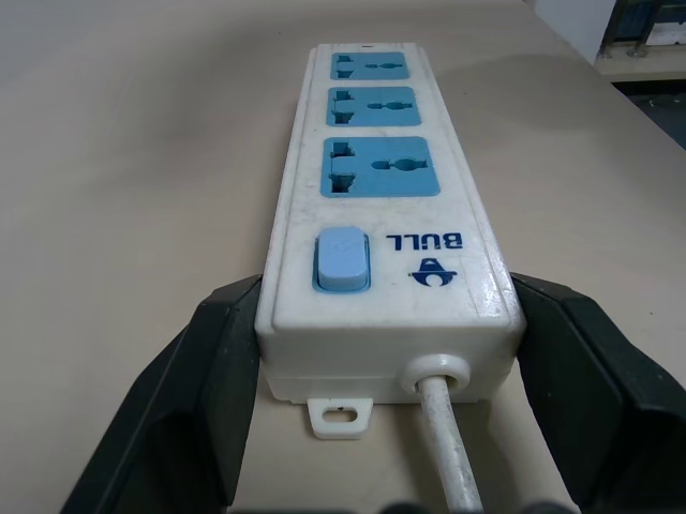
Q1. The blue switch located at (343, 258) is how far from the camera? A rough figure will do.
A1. I'd estimate 9 cm.

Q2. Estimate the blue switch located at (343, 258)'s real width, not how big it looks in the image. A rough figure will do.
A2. Something like 1 cm.

